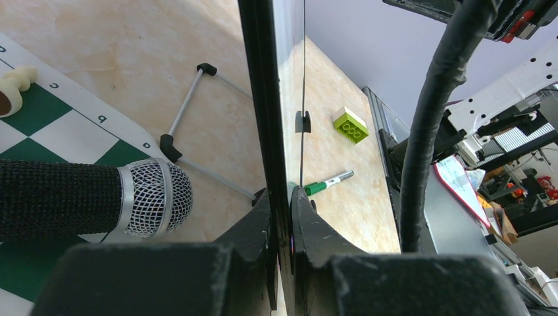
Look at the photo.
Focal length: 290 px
Suppose the fingertips of the gripper sit at the origin. Along the camera axes, x right, y down, z forward, where is the microphone, in millimetres? Answer: (-108, 1, -10)
how far is the pawn from the camera along each axis (x right, y down, z forward)? give three numbers in millimetres. Answer: (-169, -50, 179)
